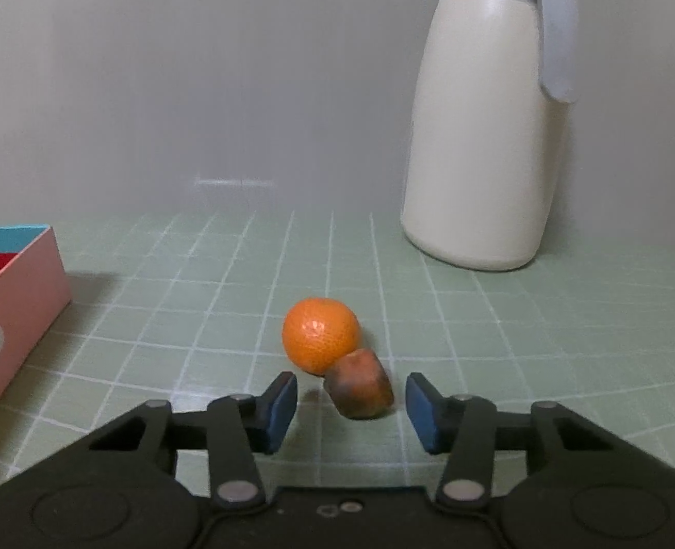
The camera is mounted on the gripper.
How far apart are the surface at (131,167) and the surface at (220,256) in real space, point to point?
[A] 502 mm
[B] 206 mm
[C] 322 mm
B
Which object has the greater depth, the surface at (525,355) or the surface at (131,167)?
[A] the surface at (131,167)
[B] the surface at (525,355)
A
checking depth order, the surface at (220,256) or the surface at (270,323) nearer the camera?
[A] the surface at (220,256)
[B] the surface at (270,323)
B
